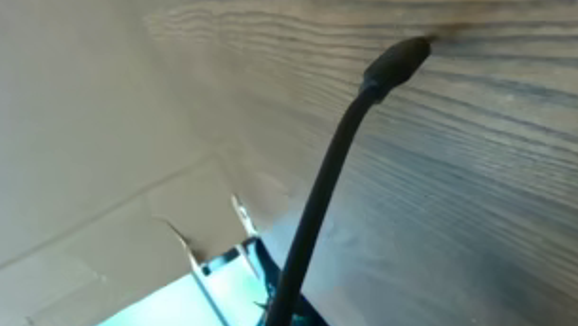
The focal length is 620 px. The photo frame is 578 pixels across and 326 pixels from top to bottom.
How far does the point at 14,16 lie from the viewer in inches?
34.02

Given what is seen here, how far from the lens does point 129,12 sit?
913 millimetres

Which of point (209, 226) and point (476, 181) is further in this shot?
point (209, 226)

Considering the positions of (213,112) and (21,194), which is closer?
(213,112)

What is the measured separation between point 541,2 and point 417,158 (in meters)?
0.108

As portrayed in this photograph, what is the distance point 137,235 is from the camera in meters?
0.978

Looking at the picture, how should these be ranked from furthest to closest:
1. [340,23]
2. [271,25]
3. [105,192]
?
[105,192] → [271,25] → [340,23]

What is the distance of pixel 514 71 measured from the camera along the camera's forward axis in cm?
14.1

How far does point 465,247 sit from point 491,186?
5.0 centimetres

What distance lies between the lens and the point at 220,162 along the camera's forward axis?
920mm

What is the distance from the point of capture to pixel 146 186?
96.6cm

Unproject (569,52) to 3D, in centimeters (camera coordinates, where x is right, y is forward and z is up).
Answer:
(5.7, 12.0, 2.3)

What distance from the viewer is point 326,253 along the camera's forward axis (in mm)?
502

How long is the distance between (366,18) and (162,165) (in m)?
0.798

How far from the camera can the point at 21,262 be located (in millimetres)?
930

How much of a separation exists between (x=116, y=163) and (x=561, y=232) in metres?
0.853

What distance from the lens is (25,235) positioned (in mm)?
923

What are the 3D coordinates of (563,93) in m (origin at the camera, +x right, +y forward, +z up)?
(0.060, 0.128, 0.015)

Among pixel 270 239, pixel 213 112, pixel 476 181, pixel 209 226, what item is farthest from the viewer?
pixel 209 226

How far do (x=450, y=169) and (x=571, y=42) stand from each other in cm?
8.8

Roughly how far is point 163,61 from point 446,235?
0.743 m

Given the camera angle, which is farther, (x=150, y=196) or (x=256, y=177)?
(x=150, y=196)

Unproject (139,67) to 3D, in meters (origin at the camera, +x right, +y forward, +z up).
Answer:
(-0.216, 0.932, 0.140)
